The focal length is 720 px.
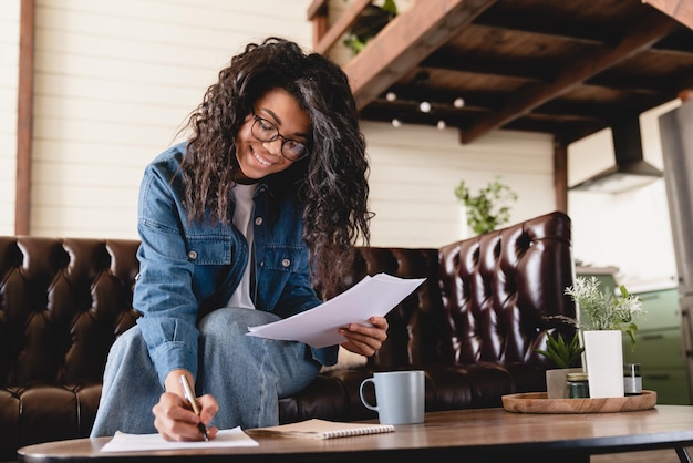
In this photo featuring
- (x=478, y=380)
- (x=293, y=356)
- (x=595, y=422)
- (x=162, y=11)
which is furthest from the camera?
(x=162, y=11)

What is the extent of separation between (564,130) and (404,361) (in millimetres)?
3431

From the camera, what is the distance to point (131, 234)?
4.55 meters

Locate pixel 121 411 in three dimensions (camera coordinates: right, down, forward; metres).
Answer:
(-0.41, 0.32, 1.31)

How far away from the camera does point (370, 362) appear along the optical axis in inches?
108

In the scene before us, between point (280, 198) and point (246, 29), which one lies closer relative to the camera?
point (280, 198)

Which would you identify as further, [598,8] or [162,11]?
[162,11]

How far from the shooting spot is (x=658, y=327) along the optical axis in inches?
183

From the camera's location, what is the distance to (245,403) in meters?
1.35

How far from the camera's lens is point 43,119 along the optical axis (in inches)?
176

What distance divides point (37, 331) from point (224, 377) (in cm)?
137

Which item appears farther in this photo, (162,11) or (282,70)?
(162,11)

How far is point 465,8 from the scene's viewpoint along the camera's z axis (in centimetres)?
338

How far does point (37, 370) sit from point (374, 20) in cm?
334

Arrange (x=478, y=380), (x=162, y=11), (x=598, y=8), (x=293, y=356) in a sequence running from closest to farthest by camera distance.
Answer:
(x=293, y=356)
(x=478, y=380)
(x=598, y=8)
(x=162, y=11)

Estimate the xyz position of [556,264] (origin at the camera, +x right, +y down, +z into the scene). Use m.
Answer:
(0.71, 0.11, 2.43)

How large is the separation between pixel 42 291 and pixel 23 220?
1957 mm

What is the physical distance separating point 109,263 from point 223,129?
1223 millimetres

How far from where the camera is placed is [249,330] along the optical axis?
4.38ft

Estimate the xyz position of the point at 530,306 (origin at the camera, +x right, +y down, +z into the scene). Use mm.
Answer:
(631, 256, 2477)

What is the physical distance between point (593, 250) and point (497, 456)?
17.2ft

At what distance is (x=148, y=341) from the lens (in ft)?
4.39

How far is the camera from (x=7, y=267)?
8.14 ft
